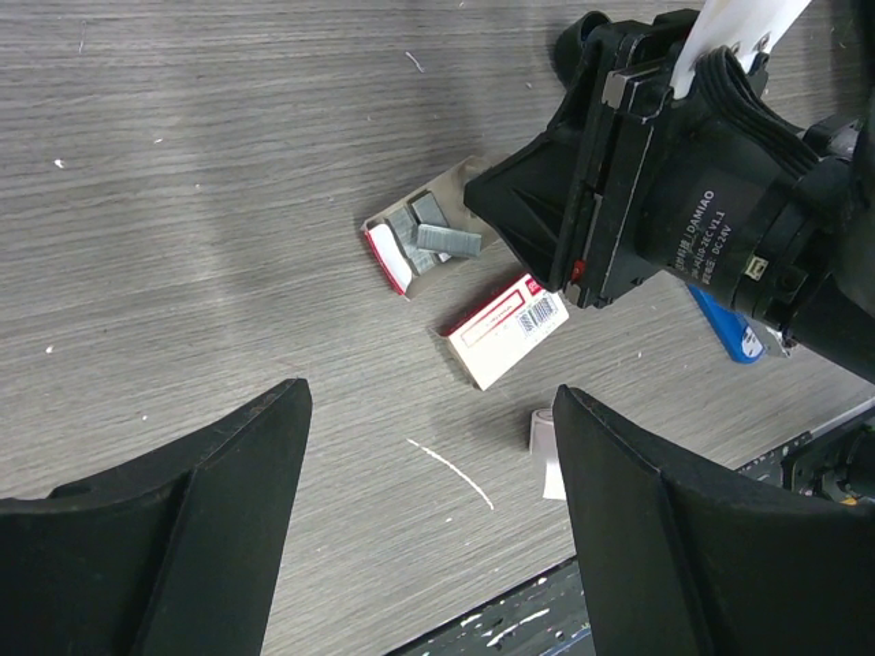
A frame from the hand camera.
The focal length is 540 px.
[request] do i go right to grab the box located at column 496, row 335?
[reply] yes
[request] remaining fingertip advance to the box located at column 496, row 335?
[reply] 3.9 in
